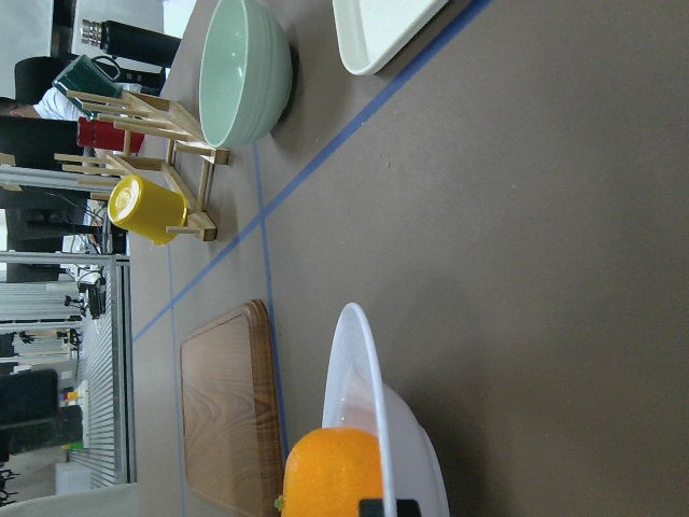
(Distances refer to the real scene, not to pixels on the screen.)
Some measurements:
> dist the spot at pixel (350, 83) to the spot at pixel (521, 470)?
278 mm
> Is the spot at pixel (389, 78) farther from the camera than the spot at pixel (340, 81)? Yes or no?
No
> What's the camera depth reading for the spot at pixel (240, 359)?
509 mm
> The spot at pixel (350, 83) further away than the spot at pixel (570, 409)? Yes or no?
Yes
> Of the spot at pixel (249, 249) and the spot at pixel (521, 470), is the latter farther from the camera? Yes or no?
No
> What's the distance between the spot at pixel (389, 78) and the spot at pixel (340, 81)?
65 mm
